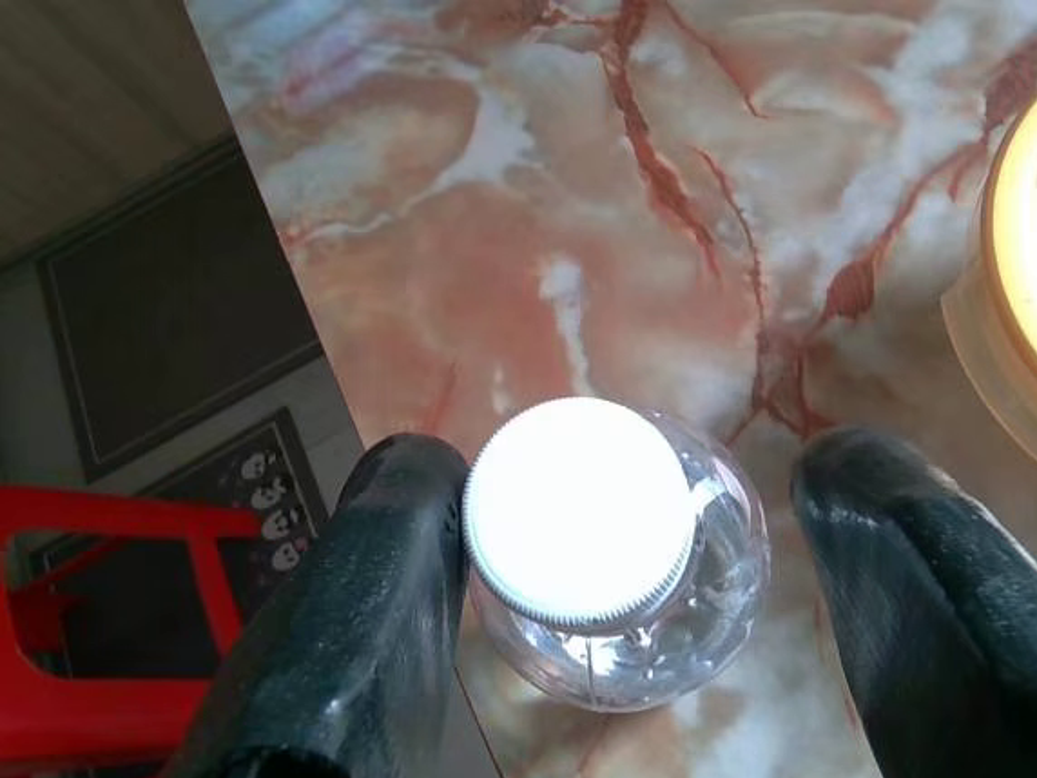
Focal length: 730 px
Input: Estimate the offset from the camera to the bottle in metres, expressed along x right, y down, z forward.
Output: 0.003, 0.011, 0.086
